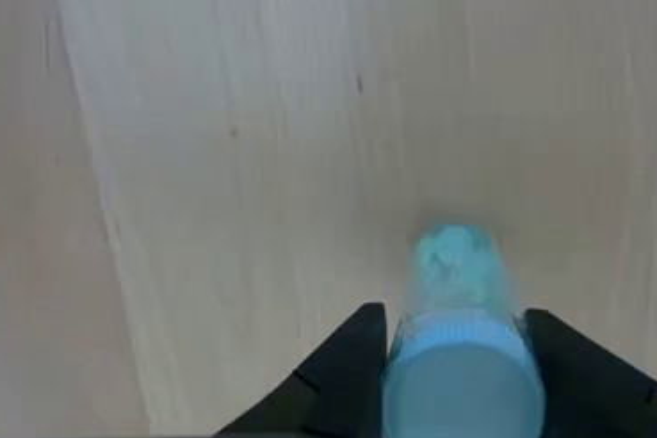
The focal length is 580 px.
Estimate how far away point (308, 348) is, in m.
0.156
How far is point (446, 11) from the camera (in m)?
0.130
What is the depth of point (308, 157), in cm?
14.1
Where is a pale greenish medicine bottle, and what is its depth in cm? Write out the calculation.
Position in the image: (463, 390)
Edges: (392, 350), (529, 350)
Span in the image = 529 − 392 = 137 px
True span ≈ 2.1 cm
Distance from the camera = focal length × true span ÷ span in the image = 580 × 2.1 ÷ 137 = 8.9 cm
